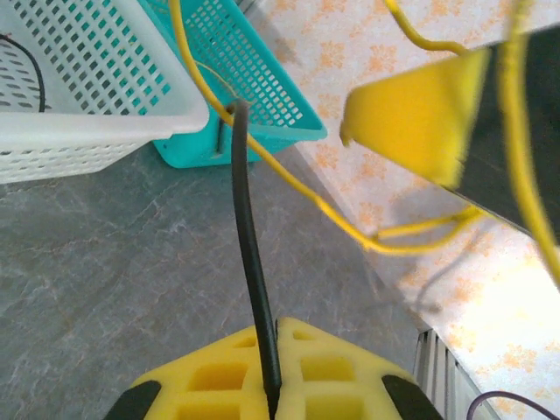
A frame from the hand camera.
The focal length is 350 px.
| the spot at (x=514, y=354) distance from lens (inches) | 23.6 |
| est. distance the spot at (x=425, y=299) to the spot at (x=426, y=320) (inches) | 1.7 |
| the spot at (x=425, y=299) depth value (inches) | 25.5 |
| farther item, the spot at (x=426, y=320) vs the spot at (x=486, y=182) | spot at (x=426, y=320) |
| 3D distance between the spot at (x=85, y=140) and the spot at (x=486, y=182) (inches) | 6.8 |
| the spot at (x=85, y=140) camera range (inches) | 6.7 |
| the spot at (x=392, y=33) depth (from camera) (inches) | 22.9 |
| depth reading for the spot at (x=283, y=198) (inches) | 20.4 |
